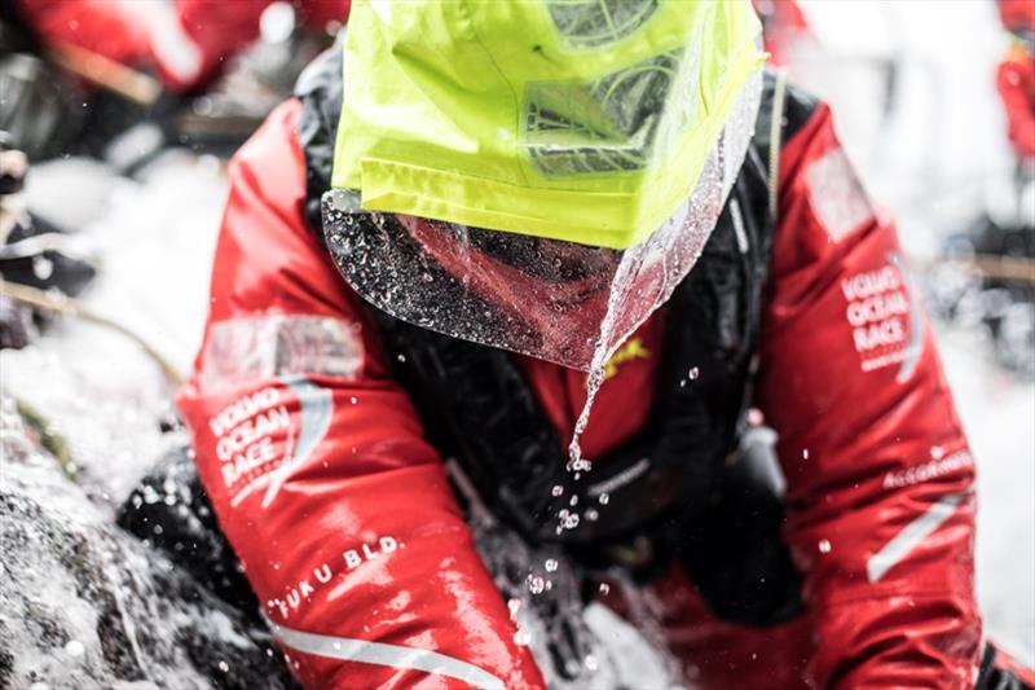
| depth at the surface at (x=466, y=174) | 1.1 metres |
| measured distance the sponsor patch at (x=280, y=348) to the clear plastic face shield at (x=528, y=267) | 0.2 metres |
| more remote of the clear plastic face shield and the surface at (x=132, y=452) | the surface at (x=132, y=452) |
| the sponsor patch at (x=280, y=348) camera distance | 1.3 metres |
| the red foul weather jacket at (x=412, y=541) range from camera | 1.3 metres |
